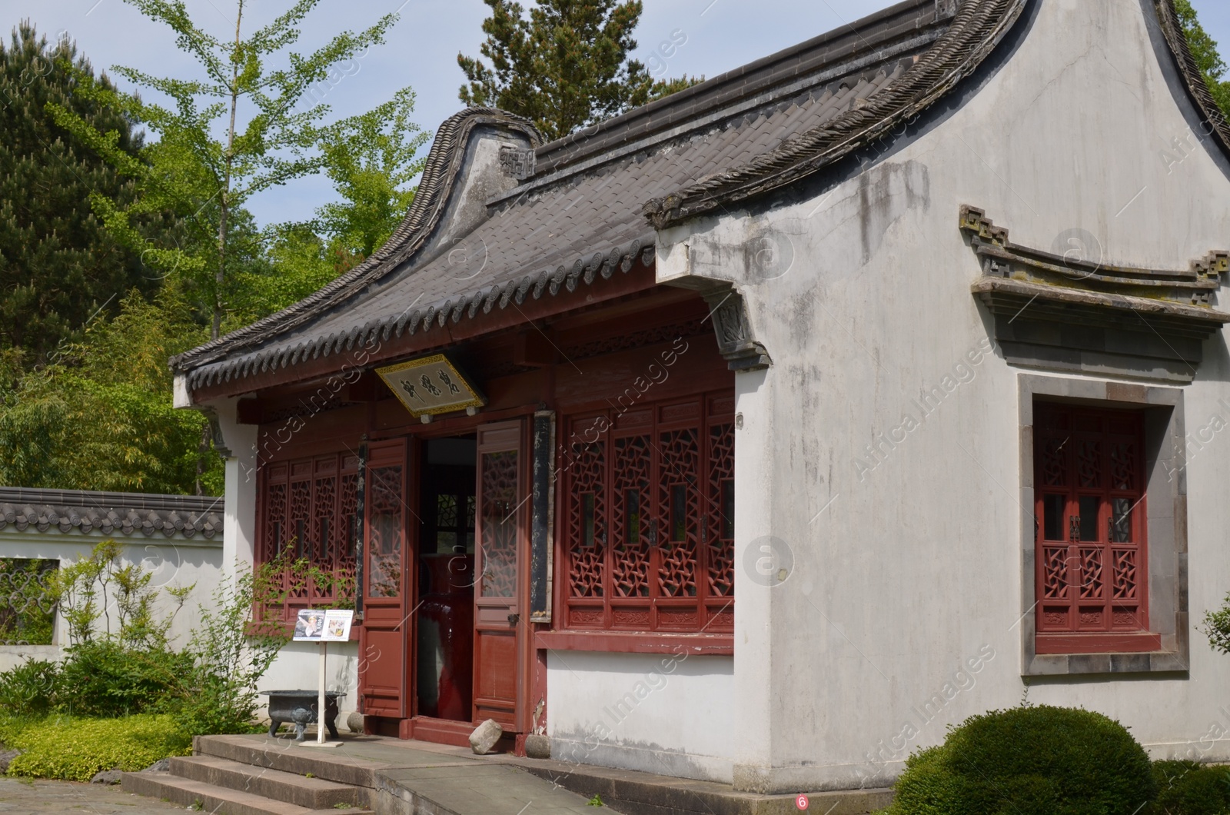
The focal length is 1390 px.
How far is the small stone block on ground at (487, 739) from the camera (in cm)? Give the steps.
Opposite edges: (496, 721), (473, 752)
Physical size: about 23.7 cm
Apparent size = sqrt((496 - 473)^2 + (752 - 721)^2) = 39 px
Distance from the camera = focal length * physical size / apparent size = 1390 * 23.7 / 39 = 844.7 cm
